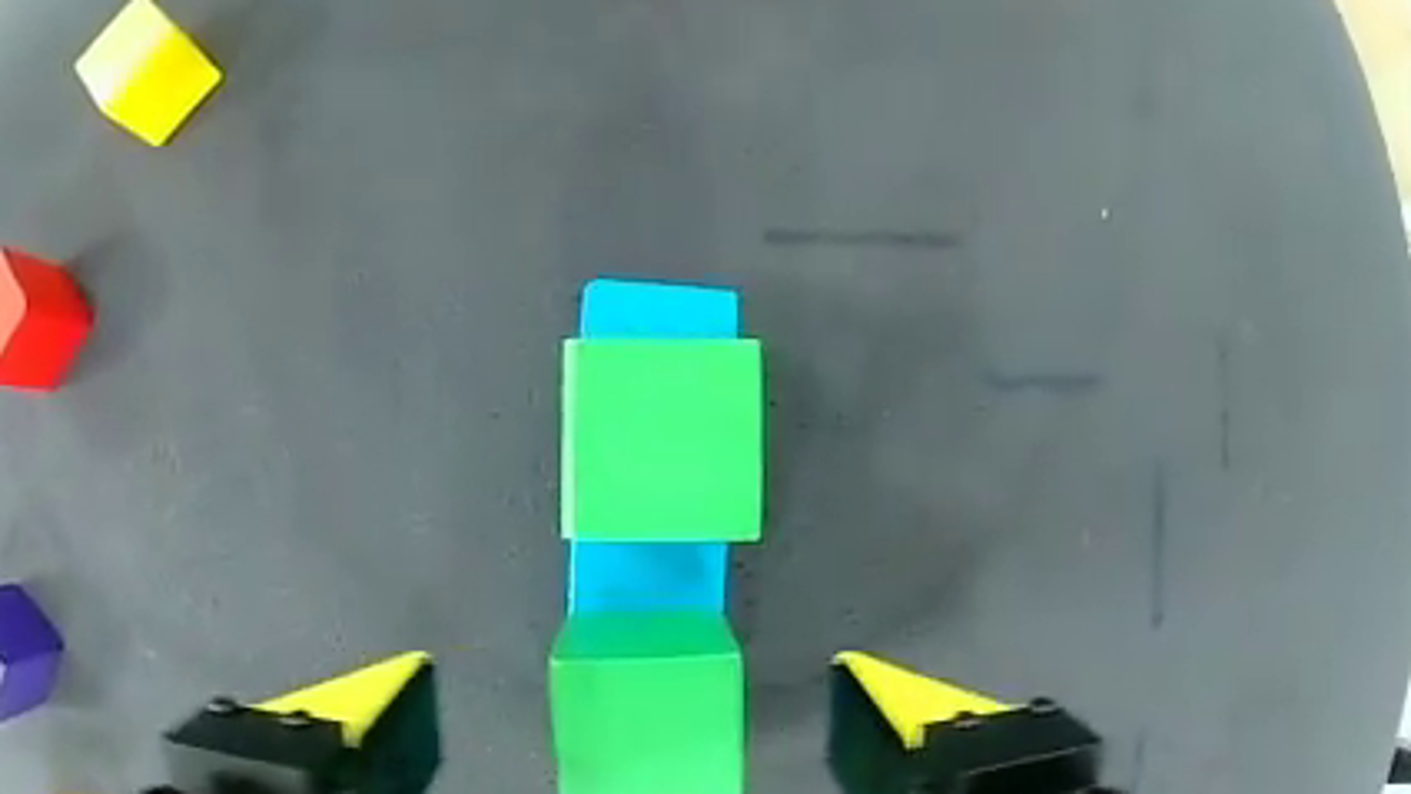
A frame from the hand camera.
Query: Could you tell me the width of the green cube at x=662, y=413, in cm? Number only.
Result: 2.9
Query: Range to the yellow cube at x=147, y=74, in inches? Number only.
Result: 5.5
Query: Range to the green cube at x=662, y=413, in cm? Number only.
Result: 10.3
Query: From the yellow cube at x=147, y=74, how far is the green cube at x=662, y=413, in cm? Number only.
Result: 17.3
